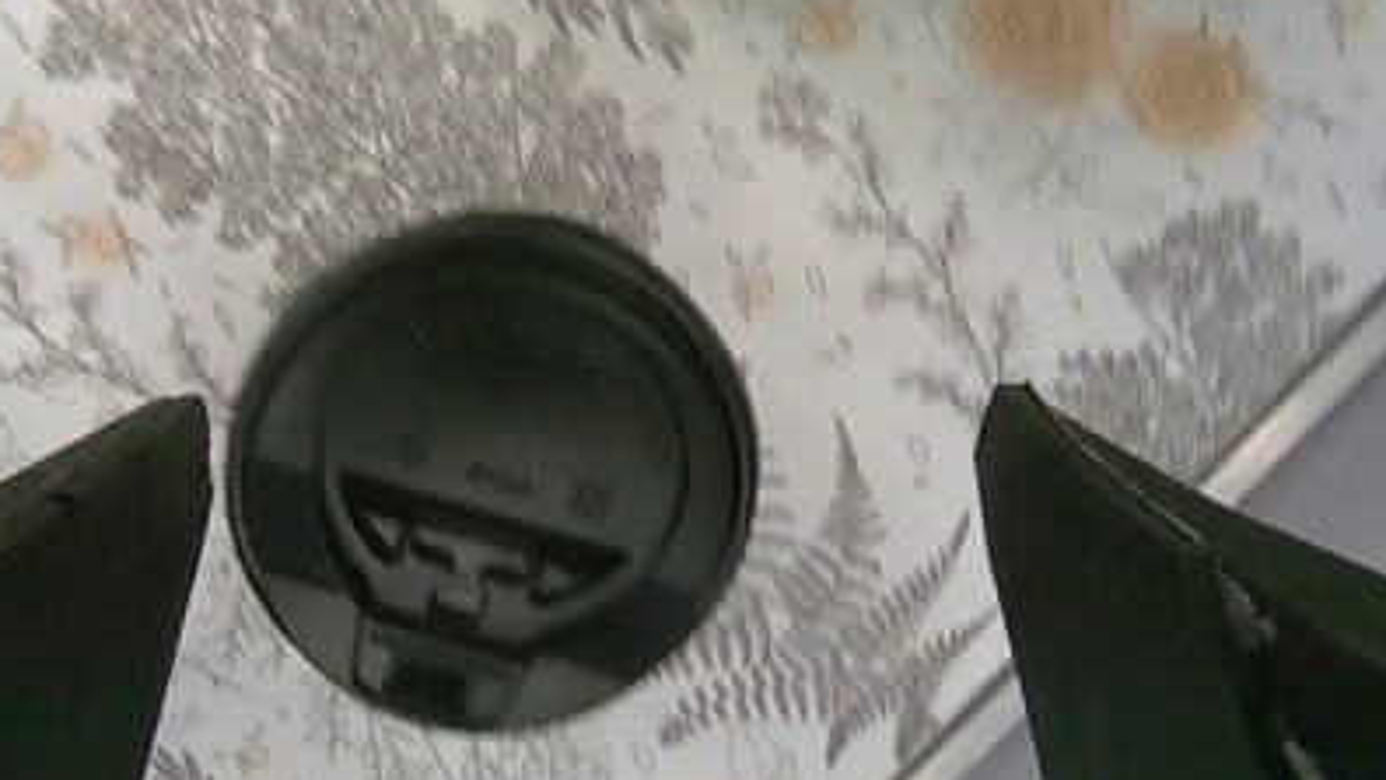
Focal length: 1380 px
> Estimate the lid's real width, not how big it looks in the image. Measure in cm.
8.5 cm.
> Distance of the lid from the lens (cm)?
22.1 cm.
